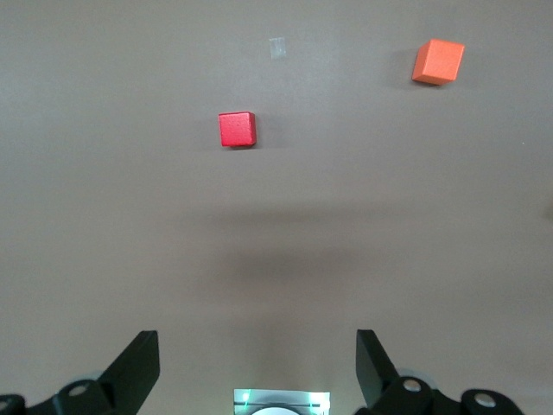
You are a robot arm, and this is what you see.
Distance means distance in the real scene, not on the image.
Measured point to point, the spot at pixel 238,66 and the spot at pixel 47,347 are 67.2 cm apart.
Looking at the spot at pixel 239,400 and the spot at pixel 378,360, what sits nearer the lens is the spot at pixel 378,360.
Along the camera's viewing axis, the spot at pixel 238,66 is 53.6 cm out.
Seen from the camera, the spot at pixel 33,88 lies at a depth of 55.8 cm.
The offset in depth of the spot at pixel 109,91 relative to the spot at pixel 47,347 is -12.5 cm.
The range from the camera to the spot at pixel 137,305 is 64.5 cm.
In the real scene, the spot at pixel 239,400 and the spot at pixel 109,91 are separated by 63.8 cm, point to point.
